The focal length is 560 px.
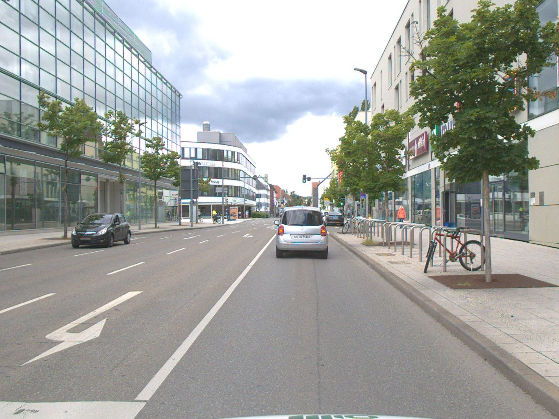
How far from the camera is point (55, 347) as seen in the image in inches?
255

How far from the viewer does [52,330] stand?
7.40m

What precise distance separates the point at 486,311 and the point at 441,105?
15.3 feet

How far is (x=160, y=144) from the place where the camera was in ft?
163

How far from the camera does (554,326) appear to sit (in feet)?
22.1

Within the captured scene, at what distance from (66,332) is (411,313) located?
16.1 feet

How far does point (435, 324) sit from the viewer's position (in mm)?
7709

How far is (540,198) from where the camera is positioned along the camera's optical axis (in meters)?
19.2

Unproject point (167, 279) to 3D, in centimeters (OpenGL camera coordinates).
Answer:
(-248, -148, -1272)

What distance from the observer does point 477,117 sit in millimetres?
9908

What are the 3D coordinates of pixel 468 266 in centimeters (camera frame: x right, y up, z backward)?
(432, -125, -1272)

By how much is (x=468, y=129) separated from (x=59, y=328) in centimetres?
747

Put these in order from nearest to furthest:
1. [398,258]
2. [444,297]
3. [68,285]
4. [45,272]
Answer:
1. [444,297]
2. [68,285]
3. [45,272]
4. [398,258]

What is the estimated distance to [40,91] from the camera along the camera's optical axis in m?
35.6

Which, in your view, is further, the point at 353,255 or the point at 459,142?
the point at 353,255

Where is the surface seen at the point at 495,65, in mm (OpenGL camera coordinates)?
(4035, 2561, -10345)

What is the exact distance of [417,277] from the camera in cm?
1188

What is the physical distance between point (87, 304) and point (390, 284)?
234 inches

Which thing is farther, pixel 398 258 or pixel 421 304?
pixel 398 258

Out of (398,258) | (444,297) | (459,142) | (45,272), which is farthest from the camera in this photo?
(398,258)

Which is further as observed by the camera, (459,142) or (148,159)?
(148,159)

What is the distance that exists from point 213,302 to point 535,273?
697cm

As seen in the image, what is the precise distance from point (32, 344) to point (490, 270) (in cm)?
967
